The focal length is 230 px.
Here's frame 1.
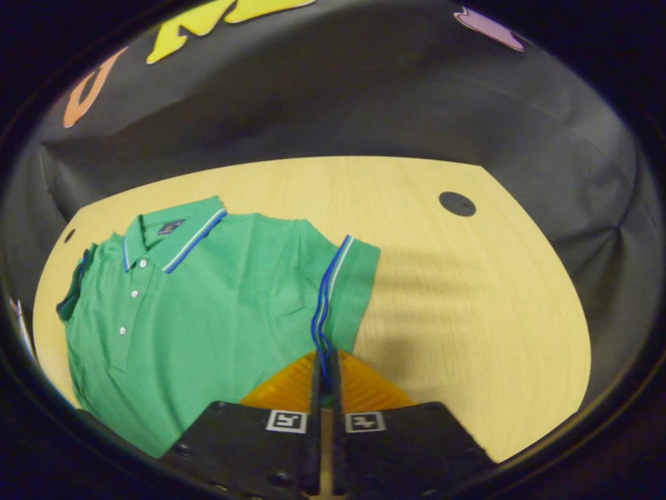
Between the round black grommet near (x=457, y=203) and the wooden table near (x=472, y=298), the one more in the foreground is the wooden table.
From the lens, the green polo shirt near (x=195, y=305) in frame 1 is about 0.156m away.
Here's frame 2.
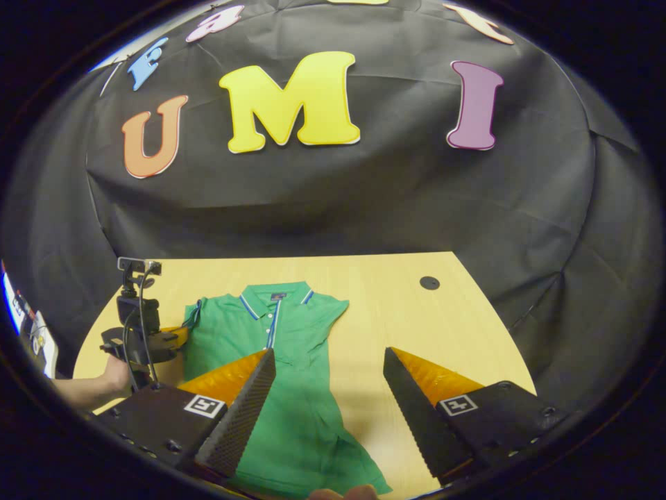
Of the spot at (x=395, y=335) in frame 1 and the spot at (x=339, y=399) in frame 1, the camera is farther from the spot at (x=395, y=335) in frame 1.
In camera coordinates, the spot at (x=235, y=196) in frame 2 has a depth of 0.589m.
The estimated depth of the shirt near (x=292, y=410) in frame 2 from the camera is 0.268m.
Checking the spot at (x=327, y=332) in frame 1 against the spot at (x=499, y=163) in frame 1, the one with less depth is the spot at (x=327, y=332) in frame 1.
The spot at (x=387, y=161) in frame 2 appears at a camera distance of 0.508m.
